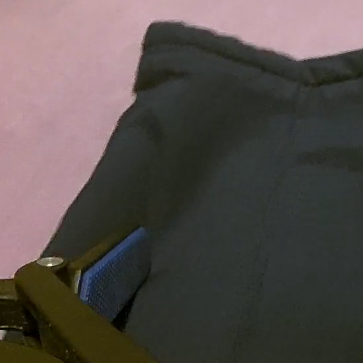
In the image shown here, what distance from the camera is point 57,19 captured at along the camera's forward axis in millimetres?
488

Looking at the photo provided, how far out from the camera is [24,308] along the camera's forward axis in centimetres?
9.7

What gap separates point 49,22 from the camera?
19.17 inches

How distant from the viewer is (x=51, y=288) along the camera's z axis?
96 millimetres

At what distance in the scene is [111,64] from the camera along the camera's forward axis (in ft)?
1.28

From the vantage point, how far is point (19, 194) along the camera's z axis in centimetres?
28.3

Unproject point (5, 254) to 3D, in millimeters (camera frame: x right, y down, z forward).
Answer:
(-94, 40, 248)

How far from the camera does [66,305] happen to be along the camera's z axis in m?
0.09

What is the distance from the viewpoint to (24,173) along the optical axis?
29.7 centimetres

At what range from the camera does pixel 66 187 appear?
0.923ft
